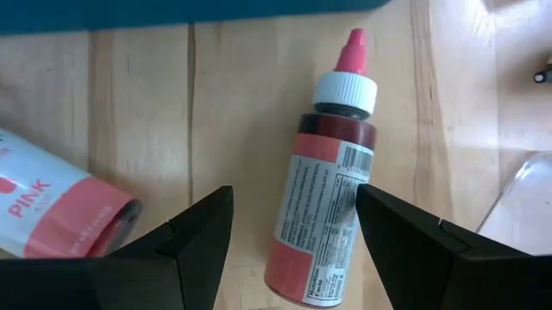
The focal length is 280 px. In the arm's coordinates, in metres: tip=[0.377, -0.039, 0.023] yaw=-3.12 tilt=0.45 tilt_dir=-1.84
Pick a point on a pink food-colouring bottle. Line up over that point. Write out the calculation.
Pink food-colouring bottle: at (323, 228)
Spot straight below the gripper: (301, 201)
Error right in the image ≈ 0.008 m
Error up in the image ≈ -0.010 m
Image right, in the arm's axes = (cos(yaw), sin(yaw)) = (cos(-3.12), sin(-3.12)) = (-1.000, -0.022)
Image up, in the arm's axes = (-sin(yaw), cos(yaw)) = (0.022, -1.000)
Move = error right · image right + error up · image up = 0.008 · (-1.000, -0.022) + (-0.010) · (0.022, -1.000) = (-0.008, 0.010) m
Target = tip + move = (0.377, -0.039) + (-0.008, 0.010) = (0.369, -0.029) m
Distance to move = √((-0.008)² + 0.010²) = 0.013 m
Lined up already (within 0.02 m)? 0.013 < 0.02, so yes
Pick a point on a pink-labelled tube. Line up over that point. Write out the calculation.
Pink-labelled tube: at (52, 214)
Spot straight below the gripper: (301, 201)
Error right in the image ≈ -0.085 m
Error up in the image ≈ -0.003 m
Image right, in the arm's axes = (cos(yaw), sin(yaw)) = (cos(-3.12), sin(-3.12)) = (-1.000, -0.022)
Image up, in the arm's axes = (-sin(yaw), cos(yaw)) = (0.022, -1.000)
Move = error right · image right + error up · image up = -0.085 · (-1.000, -0.022) + (-0.003) · (0.022, -1.000) = (0.085, 0.005) m
Target = tip + move = (0.377, -0.039) + (0.085, 0.005) = (0.462, -0.034) m
Distance to move = √(0.085² + 0.005²) = 0.085 m
Lined up already (within 0.02 m)? 0.085 ≥ 0.02, so no
